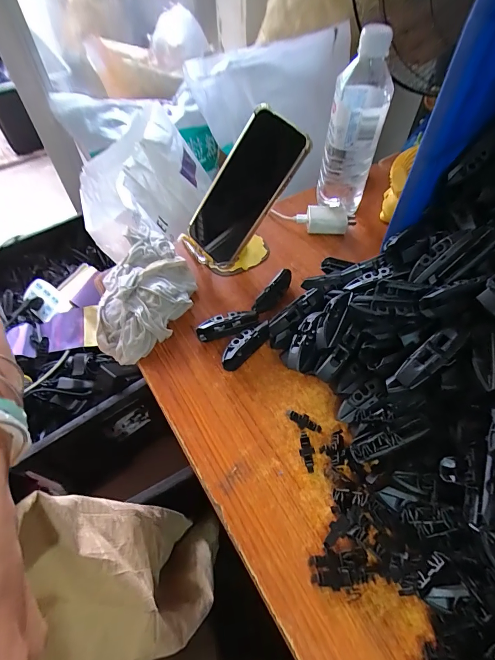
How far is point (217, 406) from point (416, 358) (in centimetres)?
18.9

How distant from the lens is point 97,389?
0.664m

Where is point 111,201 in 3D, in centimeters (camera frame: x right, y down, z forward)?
(-27.4, -25.8, 69.9)

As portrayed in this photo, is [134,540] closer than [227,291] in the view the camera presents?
Yes

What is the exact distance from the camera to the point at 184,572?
49.9 cm

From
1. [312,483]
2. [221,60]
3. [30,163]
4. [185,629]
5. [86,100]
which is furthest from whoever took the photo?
[30,163]

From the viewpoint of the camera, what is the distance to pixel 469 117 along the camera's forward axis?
324mm

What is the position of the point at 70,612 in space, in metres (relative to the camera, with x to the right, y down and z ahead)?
(-0.133, 0.212, 0.261)

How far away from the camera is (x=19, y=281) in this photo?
3.122 feet

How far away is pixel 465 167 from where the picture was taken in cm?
34.7

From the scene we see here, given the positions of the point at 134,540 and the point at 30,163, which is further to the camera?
the point at 30,163

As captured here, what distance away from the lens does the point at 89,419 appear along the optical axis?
0.644 metres

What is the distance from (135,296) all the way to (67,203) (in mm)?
1843

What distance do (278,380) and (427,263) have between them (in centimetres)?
18.9

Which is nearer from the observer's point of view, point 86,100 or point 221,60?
point 221,60

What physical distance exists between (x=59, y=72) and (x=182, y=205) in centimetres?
158.5

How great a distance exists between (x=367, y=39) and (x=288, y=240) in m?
0.231

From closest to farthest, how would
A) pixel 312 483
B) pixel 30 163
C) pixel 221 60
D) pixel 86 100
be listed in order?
pixel 312 483, pixel 221 60, pixel 86 100, pixel 30 163

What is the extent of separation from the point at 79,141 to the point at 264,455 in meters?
0.975

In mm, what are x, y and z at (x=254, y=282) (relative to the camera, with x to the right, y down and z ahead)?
(9, -61, 446)

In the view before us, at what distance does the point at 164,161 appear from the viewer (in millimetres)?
717

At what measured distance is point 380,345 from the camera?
0.327m

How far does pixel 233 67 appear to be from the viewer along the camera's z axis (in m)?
0.732
